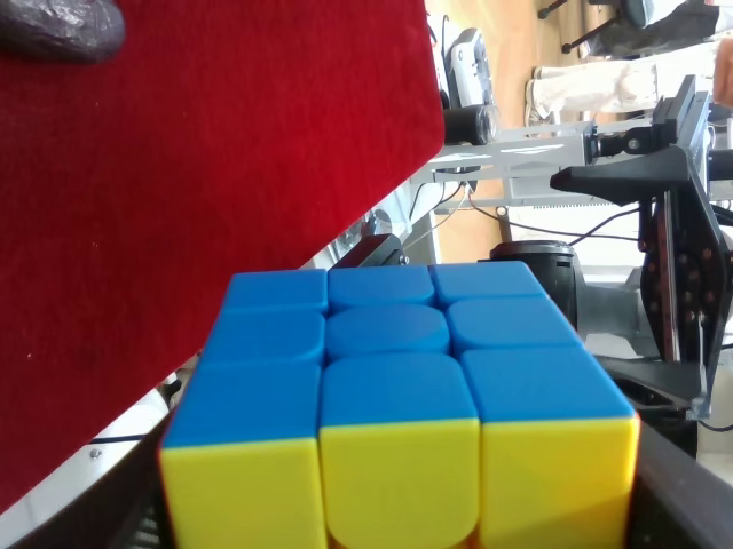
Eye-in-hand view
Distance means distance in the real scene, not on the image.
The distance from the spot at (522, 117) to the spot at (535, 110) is 12cm.
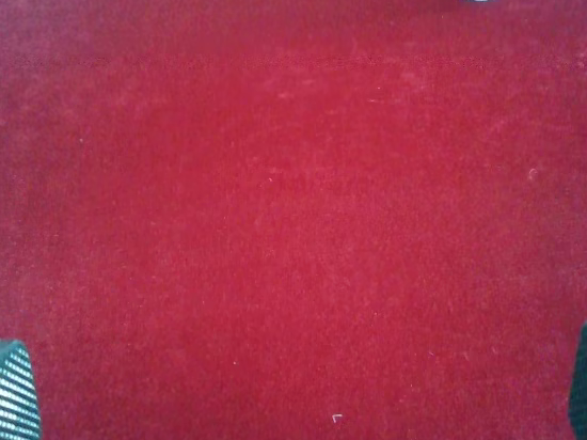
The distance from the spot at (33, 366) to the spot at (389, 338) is 21cm.
